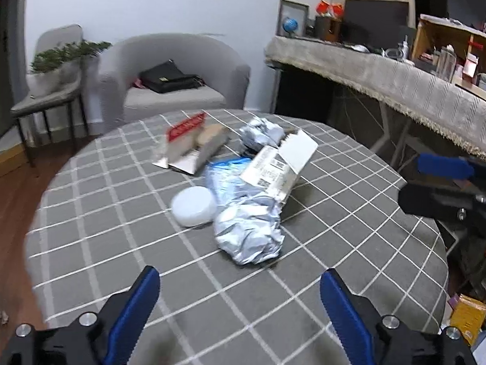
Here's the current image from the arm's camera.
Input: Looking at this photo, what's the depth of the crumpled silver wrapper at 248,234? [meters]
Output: around 0.169 m
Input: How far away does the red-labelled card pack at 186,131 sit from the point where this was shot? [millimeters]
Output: around 277 mm
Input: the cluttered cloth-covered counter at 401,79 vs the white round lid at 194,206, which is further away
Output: the cluttered cloth-covered counter
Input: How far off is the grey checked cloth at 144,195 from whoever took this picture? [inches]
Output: around 9.2 in
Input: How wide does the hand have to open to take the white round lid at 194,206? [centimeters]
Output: around 3.9 cm
